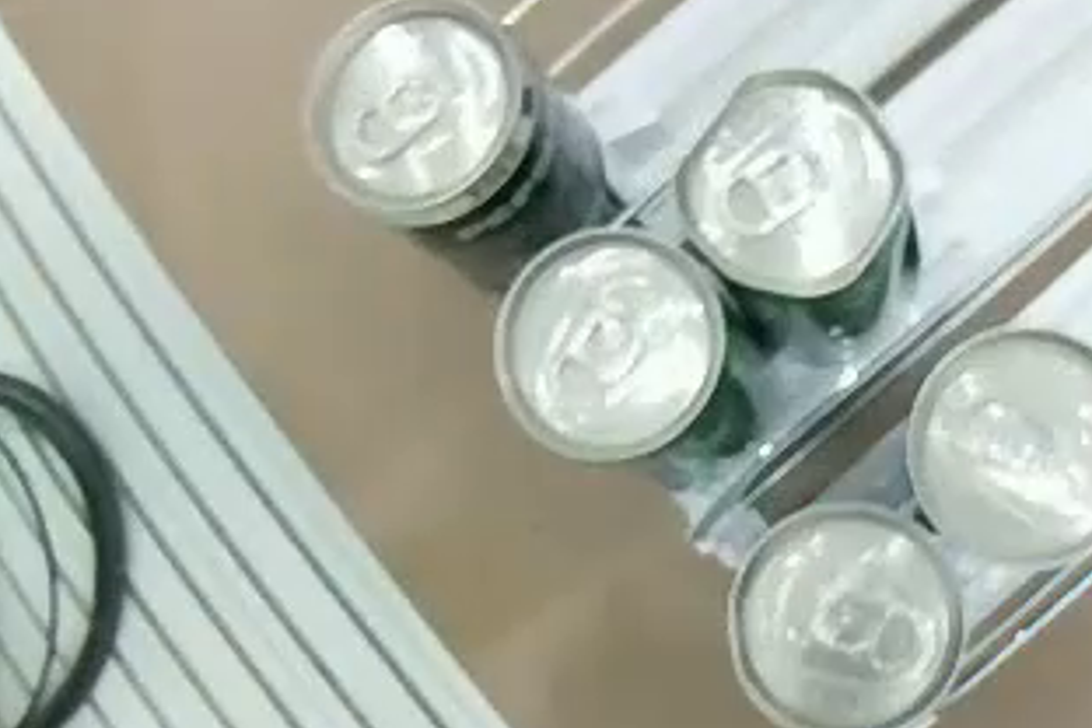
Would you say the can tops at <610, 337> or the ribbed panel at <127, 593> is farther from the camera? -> the ribbed panel
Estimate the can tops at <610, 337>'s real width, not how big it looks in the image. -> around 5.4 cm
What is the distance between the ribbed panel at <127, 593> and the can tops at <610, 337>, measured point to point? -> around 43.5 cm
